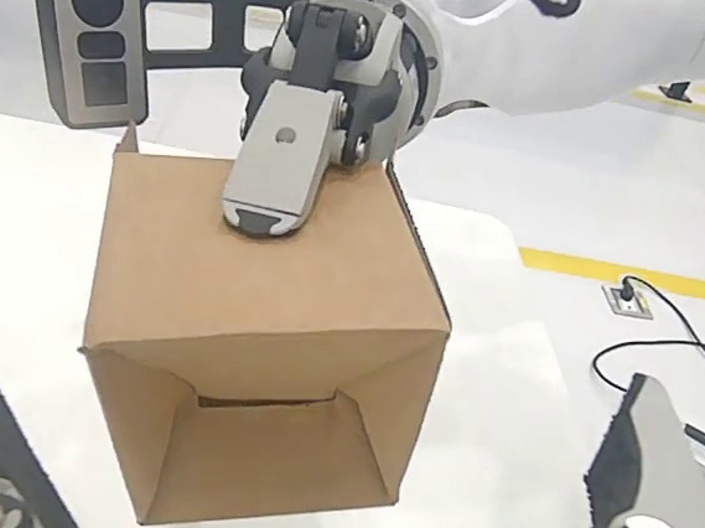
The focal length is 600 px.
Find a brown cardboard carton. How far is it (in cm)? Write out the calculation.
Location: (268, 376)
Endpoints: (87, 321), (437, 368)
Size in pixels = √((437 - 87)² + (368 - 321)²) = 353 px
Real size ≈ 7.9 cm
Depth = focal length · real size / size in pixels = 600 · 7.9 / 353 = 13.4 cm
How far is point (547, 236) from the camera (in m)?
1.823
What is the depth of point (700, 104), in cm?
292.0
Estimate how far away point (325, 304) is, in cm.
13.3
